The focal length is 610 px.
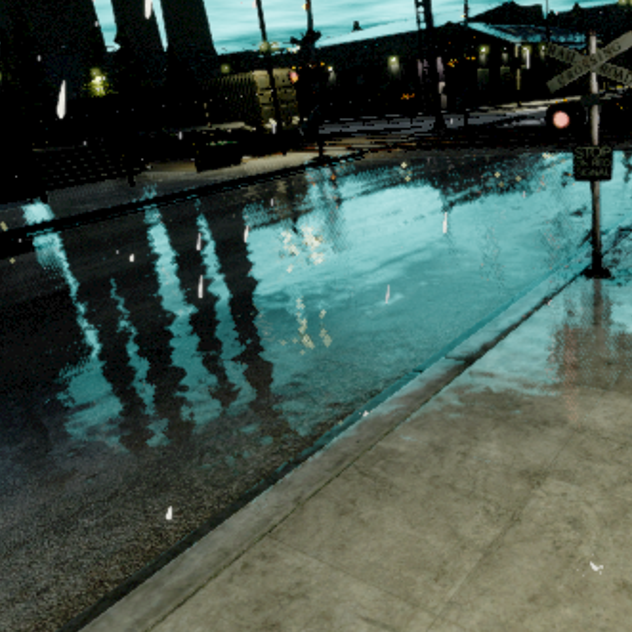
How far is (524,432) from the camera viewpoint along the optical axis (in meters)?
4.36

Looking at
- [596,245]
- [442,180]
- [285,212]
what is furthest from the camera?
[442,180]

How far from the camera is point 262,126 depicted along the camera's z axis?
31334mm

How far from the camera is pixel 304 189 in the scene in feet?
65.1

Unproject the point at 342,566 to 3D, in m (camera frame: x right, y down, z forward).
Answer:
(0.18, 1.38, 3.55)

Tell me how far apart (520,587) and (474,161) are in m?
19.9

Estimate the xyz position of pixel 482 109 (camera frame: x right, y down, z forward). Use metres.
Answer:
(15.28, -19.03, 53.09)

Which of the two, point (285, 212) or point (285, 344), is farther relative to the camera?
point (285, 212)

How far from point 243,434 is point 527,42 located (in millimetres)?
57745

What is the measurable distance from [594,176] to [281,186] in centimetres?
1569

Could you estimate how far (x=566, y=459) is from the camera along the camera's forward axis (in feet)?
13.0

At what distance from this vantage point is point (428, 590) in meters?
3.24

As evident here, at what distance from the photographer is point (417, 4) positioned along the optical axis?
31.4 m

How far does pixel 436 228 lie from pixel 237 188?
38.8 feet

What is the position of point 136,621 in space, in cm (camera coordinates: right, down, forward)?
(-88, 155, 351)

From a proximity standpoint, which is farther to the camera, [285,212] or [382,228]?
[285,212]

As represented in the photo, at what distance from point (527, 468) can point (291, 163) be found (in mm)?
23539

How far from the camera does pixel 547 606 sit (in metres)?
2.96

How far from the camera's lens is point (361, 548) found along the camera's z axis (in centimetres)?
364

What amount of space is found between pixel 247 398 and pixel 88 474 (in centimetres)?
149

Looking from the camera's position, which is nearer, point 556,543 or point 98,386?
point 556,543

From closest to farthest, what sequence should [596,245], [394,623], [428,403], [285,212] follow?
[394,623], [428,403], [596,245], [285,212]

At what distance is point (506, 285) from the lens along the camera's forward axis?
8168 mm
